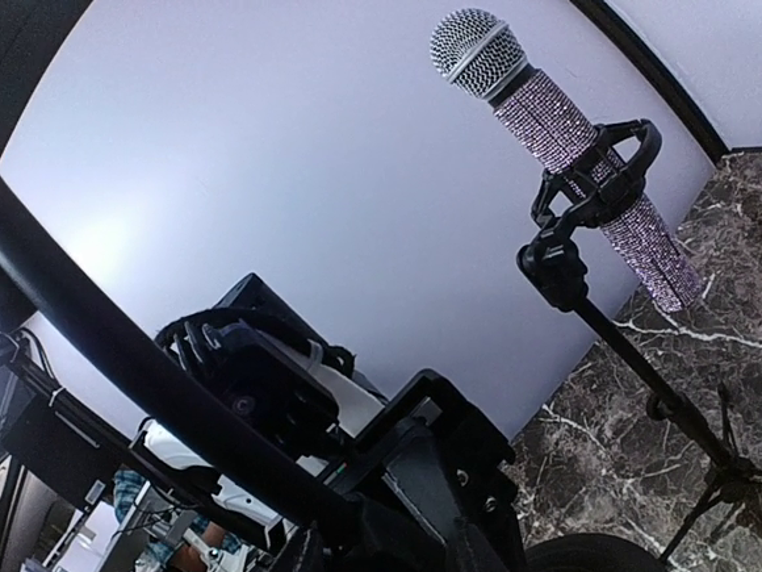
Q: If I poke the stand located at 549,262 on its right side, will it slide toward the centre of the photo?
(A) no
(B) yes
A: B
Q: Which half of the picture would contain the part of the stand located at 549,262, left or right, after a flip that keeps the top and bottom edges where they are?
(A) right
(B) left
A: B
